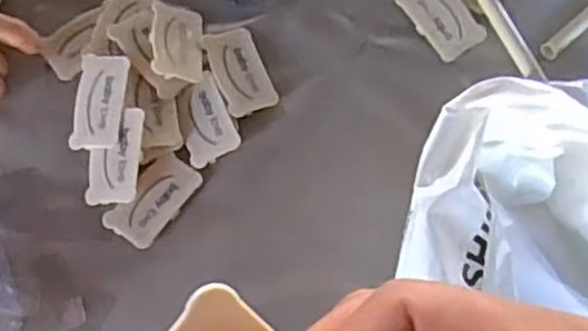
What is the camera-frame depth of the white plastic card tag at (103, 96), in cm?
59.5
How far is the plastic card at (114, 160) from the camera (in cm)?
58.7
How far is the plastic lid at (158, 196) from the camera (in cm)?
58.3
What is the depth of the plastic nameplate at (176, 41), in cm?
61.4
